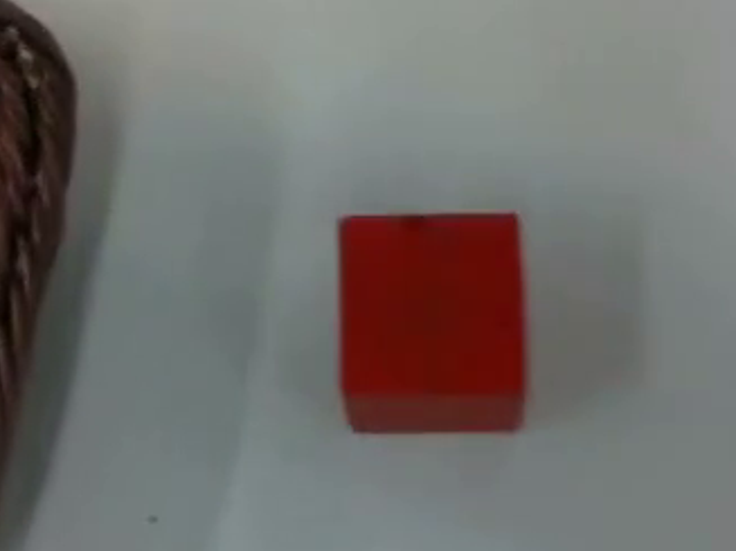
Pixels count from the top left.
Depth of the point at column 7, row 417 from the viewer, in centimetres? Write numbers in words. Answer: Thirty-four centimetres.
Tell me the distance from the viewpoint to the red cube near column 431, row 320. Measure in centimetres. Write numbers in words. Answer: Thirty-five centimetres.
I need the depth offset of the point at column 257, row 338 relative to the point at column 30, row 345, please. Measure in centimetres. Write numbers in words. Answer: Six centimetres.
Is the separation between the point at column 208, row 295 and the camera under 20 centimetres? Answer: No.
